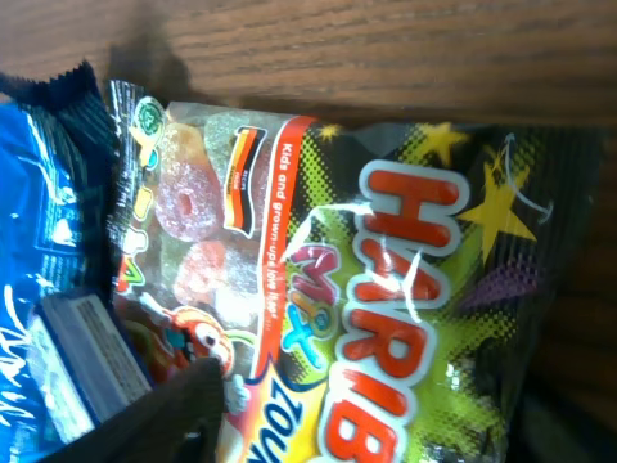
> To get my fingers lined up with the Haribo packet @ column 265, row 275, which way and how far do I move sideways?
Best guess: 2.2 cm to the left.
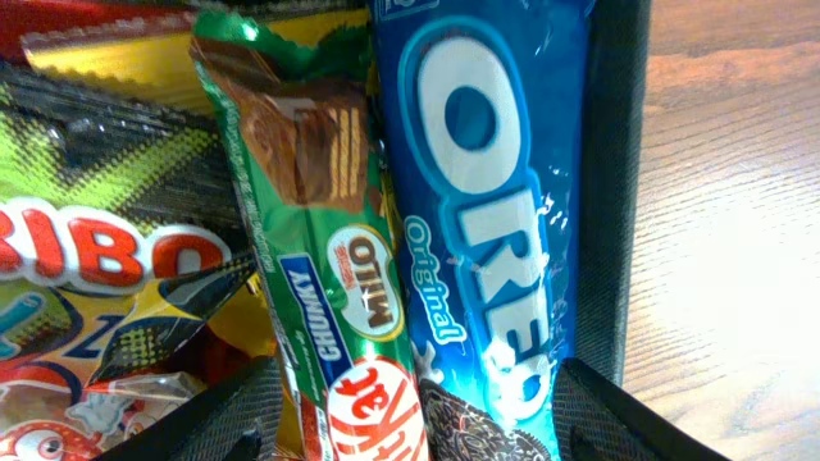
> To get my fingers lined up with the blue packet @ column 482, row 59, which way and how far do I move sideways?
Best guess: 1.4 cm to the right.
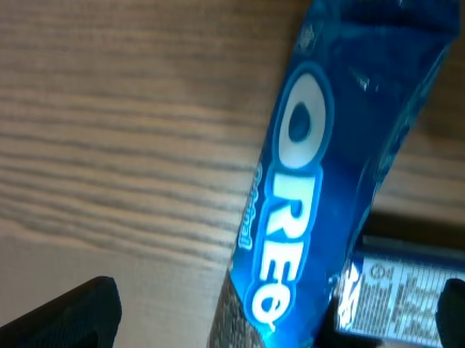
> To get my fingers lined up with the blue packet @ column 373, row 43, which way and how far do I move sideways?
Best guess: 3.0 cm to the right.
